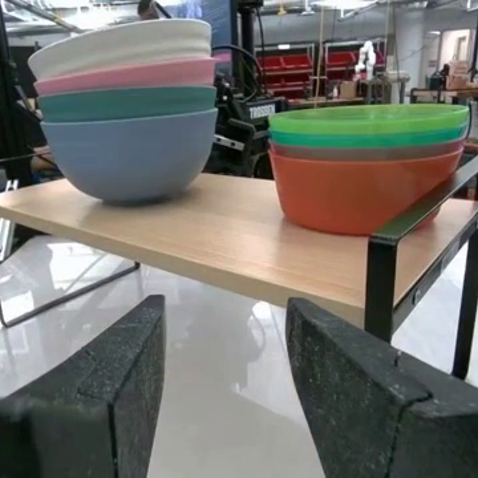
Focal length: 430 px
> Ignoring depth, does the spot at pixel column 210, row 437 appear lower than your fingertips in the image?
yes
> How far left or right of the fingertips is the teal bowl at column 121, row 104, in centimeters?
left: 6.2 cm
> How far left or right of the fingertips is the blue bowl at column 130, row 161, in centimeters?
left: 5.7 cm
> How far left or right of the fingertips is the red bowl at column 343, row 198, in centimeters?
right: 8.2 cm
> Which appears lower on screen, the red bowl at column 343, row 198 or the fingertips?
the fingertips
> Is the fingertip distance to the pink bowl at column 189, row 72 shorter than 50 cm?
yes
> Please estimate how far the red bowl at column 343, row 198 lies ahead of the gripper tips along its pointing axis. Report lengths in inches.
6.0 in
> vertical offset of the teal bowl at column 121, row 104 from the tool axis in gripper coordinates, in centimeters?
up: 3.9 cm
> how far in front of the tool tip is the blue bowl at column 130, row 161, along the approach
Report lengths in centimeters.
25.3 cm
